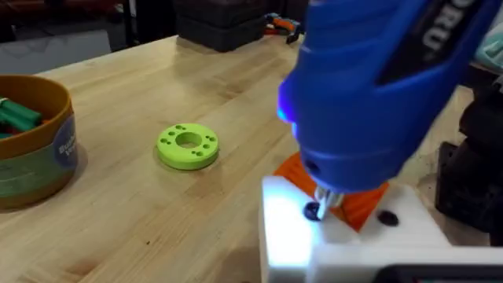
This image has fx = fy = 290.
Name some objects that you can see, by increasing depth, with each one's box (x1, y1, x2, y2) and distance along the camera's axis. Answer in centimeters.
1. brown round container: [0, 75, 76, 209], 29.1 cm
2. green cylindrical object: [0, 108, 35, 131], 29.6 cm
3. green cylindrical object: [0, 99, 42, 125], 29.8 cm
4. lime green plastic ring: [156, 123, 218, 170], 43.2 cm
5. black plastic part: [177, 16, 266, 52], 73.9 cm
6. orange plastic part: [273, 18, 296, 31], 94.5 cm

